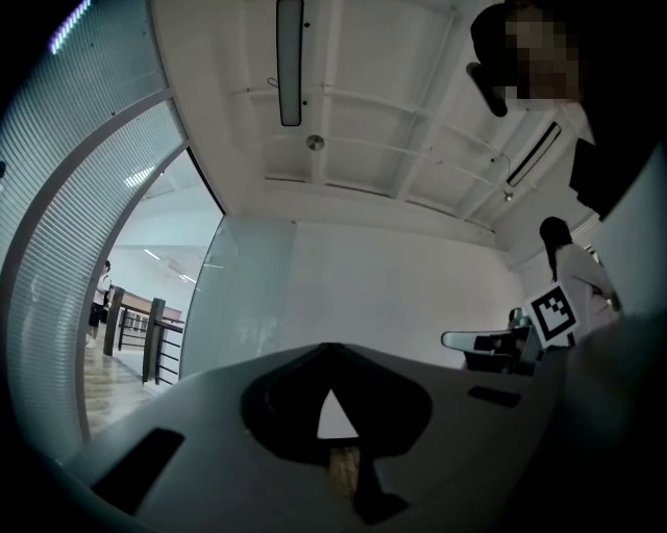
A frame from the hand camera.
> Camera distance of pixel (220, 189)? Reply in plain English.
From the look of it, pixel (220, 189) is 1.40 m from the camera.
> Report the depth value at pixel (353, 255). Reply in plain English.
Pixel (353, 255) lies at roughly 1.81 m from the camera.
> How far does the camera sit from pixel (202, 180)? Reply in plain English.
The z-distance from the camera to pixel (202, 180) is 1.15 m.
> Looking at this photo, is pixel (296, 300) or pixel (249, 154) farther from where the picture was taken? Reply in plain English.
Looking at pixel (296, 300) and pixel (249, 154), the one further back is pixel (249, 154).
